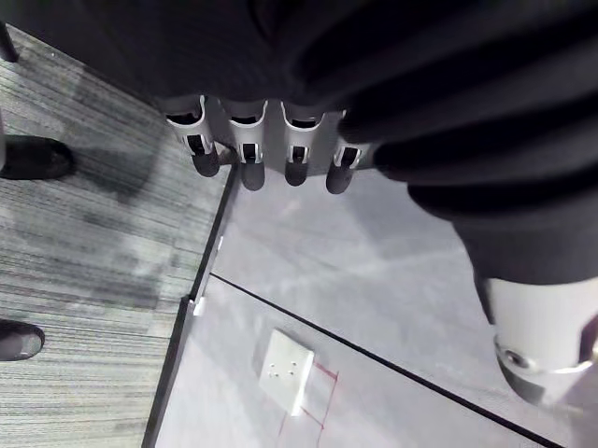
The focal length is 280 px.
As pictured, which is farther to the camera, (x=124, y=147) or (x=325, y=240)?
(x=124, y=147)

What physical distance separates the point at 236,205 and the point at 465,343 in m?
0.501

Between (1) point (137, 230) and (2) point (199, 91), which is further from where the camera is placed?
(1) point (137, 230)

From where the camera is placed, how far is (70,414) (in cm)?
53.6

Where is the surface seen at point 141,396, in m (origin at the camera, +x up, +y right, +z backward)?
(-0.365, -0.362, -0.612)

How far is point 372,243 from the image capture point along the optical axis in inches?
12.37

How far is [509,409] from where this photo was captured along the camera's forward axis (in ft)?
0.611

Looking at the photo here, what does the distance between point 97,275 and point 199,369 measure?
0.267 m

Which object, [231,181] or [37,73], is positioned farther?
[231,181]

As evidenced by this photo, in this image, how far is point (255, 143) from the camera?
0.117m

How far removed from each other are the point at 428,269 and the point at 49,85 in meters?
0.651

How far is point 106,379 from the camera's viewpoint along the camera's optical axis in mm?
568

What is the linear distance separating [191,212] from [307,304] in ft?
1.312

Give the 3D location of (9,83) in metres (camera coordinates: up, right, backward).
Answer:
(0.236, -0.478, -0.438)

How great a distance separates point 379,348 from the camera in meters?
0.272

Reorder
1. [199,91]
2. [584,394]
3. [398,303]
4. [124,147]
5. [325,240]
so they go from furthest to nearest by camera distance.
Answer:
[124,147] → [325,240] → [398,303] → [584,394] → [199,91]

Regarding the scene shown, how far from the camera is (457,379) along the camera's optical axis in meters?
0.215

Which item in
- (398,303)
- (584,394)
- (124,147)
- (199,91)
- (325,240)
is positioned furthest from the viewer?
(124,147)

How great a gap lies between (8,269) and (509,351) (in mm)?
679

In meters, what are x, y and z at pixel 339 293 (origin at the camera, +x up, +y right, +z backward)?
(-0.075, 0.039, -0.331)

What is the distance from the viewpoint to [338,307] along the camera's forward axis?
1.071 feet

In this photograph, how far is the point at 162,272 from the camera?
610mm

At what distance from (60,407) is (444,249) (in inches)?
28.72
